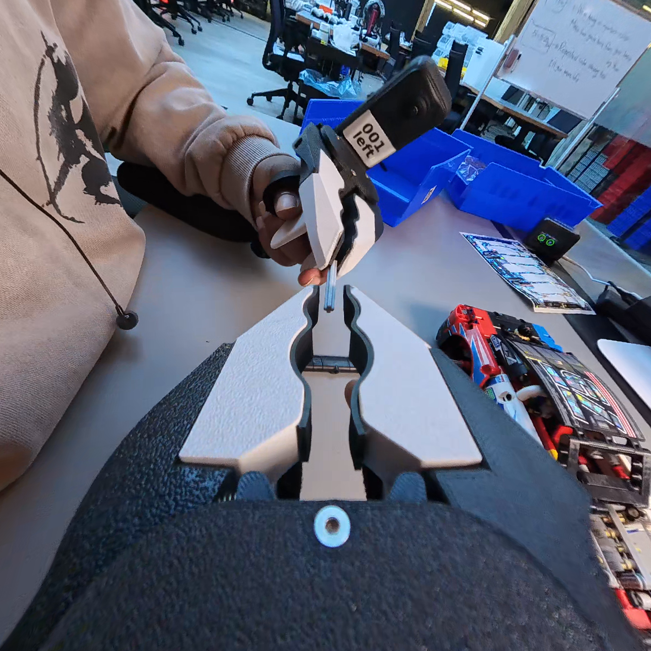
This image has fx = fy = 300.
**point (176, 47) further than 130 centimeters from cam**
yes

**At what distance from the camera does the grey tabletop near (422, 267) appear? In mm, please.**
approximately 414 millimeters

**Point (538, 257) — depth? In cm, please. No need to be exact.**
approximately 58 centimeters

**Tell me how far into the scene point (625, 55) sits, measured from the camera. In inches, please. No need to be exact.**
approximately 81 inches

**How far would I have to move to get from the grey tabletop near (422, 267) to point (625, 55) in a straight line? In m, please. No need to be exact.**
approximately 3.22 meters

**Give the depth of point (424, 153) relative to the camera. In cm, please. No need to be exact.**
approximately 62 centimeters

